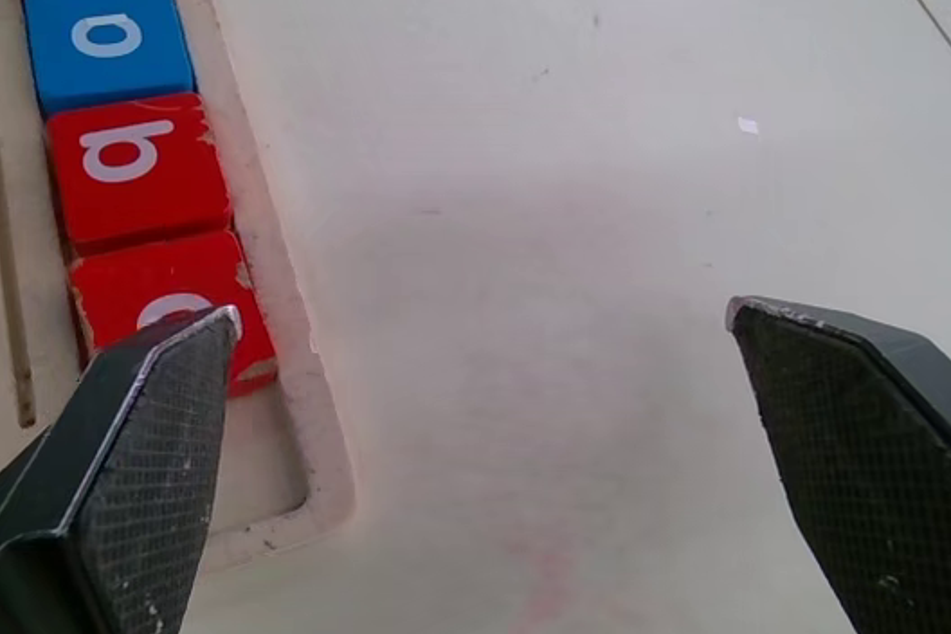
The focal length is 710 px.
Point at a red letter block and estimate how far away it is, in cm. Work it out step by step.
Location: (137, 168)
Opposite edges: (59, 186), (214, 156)
Size in pixels = √((214 − 59)² + (186 − 156)²) = 158 px
True size ≈ 3.0 cm
Distance = focal length × true size ÷ size in pixels = 710 × 3.0 ÷ 158 = 13.5 cm
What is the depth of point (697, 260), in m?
0.166
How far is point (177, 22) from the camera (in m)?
0.156
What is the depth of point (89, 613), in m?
0.060
